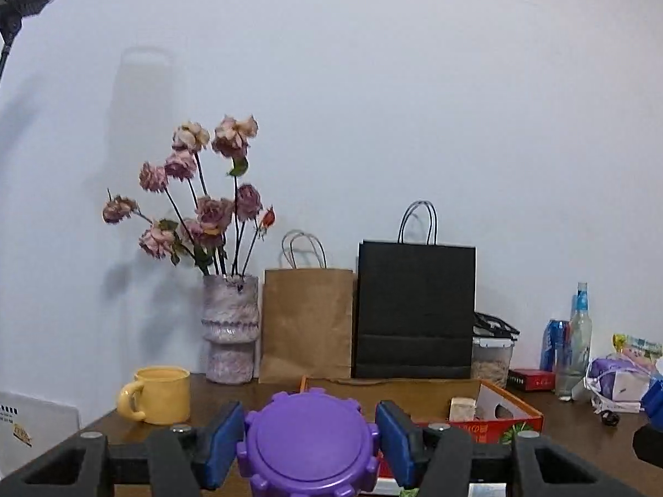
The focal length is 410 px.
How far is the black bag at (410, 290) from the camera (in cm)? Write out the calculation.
Real span ~ 26.0 cm
Endpoints: (356, 289), (475, 293)
Span in pixels = sqrt((475 - 356)**2 + (293 - 289)**2) = 119 px
Distance = focal length * real span / span in pixels = 410 * 26.0 / 119 = 89.6 cm
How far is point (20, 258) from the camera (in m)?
1.03
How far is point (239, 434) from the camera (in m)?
0.13
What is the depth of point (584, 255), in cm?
91.7
